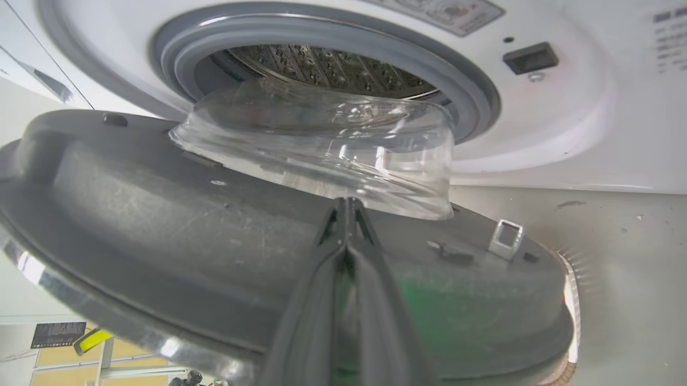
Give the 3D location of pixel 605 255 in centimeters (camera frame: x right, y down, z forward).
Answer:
(46.6, 11.2, 45.0)

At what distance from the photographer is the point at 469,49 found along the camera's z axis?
6.34 inches

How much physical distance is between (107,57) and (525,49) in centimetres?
32.6

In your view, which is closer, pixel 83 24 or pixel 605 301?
pixel 83 24

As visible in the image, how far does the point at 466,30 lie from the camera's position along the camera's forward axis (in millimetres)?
145

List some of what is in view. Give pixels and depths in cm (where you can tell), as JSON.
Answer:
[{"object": "door", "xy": [160, 225]}, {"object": "small metal latch hook", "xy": [507, 239]}, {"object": "grey rubber gasket", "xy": [462, 85], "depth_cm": 19.9}, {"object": "perforated steel drum", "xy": [322, 64]}]

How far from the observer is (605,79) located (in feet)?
0.461

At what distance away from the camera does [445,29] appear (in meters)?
0.147

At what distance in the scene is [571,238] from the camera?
49.0 centimetres

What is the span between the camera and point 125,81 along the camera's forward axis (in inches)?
11.30

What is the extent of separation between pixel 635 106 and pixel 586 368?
531 millimetres

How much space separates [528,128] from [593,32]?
168 mm

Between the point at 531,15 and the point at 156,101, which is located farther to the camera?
the point at 156,101

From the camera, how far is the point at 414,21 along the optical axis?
14.5 cm

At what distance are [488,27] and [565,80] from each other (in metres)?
0.073

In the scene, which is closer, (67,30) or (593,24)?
(593,24)

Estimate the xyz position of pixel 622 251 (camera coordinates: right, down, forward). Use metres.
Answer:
(0.482, 0.102, 0.431)

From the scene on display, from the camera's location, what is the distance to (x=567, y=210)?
501 millimetres
